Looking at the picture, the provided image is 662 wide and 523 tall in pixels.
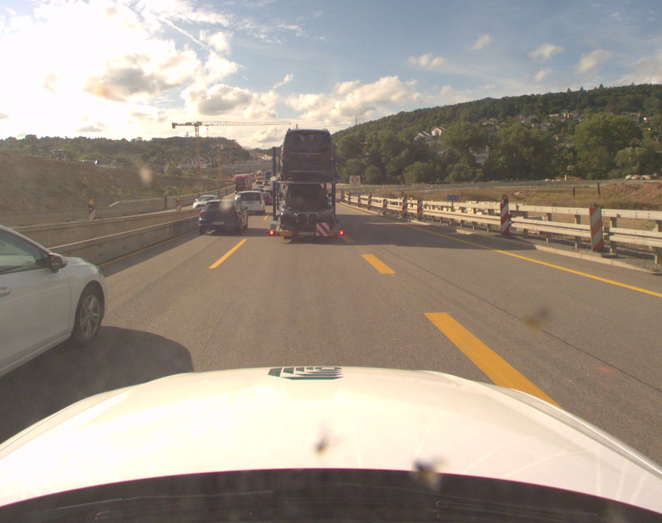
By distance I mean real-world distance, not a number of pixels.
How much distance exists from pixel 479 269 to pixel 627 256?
4100mm

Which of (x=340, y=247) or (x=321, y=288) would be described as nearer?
(x=321, y=288)

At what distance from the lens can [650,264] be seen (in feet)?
32.8

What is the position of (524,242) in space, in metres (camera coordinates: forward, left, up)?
(13.97, -5.76, 0.62)

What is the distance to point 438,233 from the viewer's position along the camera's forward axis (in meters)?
18.3

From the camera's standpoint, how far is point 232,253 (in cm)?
1222

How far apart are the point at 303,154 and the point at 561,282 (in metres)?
9.01

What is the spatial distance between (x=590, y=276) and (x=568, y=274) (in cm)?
36

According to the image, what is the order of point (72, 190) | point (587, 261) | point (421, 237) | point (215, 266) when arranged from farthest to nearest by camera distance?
point (72, 190)
point (421, 237)
point (587, 261)
point (215, 266)

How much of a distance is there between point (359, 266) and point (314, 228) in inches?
261

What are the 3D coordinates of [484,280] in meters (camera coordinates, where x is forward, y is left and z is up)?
(8.36, -2.71, -0.30)

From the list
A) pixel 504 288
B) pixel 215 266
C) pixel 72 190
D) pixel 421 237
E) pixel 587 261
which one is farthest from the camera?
pixel 72 190

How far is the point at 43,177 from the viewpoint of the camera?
36.2m

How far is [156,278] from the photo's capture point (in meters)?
8.53

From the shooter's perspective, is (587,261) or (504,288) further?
(587,261)

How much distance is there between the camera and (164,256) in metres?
11.6

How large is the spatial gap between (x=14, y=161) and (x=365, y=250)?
36.1m

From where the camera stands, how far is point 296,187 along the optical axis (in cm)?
1633

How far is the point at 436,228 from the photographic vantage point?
2048cm

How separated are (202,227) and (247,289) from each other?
10.7 m

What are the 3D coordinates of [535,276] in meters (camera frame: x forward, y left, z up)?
(8.86, -3.81, -0.23)

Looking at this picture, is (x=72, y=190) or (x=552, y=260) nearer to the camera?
(x=552, y=260)

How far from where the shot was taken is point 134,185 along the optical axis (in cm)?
5861
